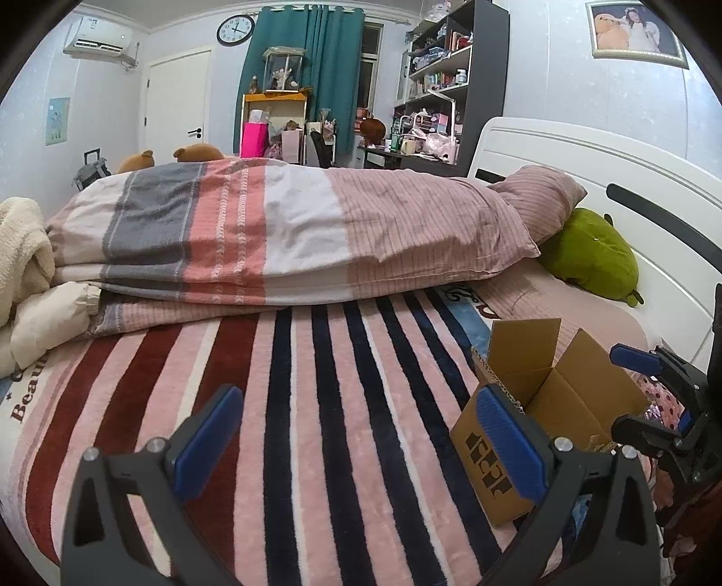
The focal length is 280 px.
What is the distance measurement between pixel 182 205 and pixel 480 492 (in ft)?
2.34

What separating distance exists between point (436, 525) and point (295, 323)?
0.41 meters

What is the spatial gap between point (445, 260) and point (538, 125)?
962 mm

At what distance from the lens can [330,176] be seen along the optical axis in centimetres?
62.9

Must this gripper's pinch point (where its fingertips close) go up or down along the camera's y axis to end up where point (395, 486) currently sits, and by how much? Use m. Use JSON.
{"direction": "down", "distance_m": 0.178}

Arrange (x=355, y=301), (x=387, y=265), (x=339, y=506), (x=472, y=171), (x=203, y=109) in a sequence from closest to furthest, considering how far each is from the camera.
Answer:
(x=339, y=506)
(x=387, y=265)
(x=355, y=301)
(x=472, y=171)
(x=203, y=109)

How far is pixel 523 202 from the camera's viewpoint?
55.5cm

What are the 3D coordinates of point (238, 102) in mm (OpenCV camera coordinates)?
(-1201, -2014, 2006)

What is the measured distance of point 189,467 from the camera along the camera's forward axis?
6.1 centimetres

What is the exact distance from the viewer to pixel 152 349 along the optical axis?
0.38 m

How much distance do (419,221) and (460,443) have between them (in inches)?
17.20

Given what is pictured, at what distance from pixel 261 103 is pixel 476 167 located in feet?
7.03

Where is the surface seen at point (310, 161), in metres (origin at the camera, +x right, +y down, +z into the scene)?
(-0.350, -1.023, 1.763)

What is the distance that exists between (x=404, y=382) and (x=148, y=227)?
567mm

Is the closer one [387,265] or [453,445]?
[453,445]

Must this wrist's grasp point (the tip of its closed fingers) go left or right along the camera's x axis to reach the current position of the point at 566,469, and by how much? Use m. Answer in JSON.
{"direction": "right", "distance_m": 0.061}

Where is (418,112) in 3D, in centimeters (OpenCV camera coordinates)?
(51.2, -169.2, 196.2)

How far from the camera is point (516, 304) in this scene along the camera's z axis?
559 mm

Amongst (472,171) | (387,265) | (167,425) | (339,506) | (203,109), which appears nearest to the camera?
(339,506)

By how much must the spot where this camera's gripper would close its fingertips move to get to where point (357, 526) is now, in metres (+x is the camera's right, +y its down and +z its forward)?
(-0.003, 0.202, 0.095)

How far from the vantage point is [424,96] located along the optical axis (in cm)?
166.5

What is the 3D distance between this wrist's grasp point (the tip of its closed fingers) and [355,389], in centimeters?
28.1

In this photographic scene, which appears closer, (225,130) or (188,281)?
(188,281)

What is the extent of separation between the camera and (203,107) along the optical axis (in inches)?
79.17

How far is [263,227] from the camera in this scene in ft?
1.65

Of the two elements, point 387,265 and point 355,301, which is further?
point 355,301

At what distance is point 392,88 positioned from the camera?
2.24 meters
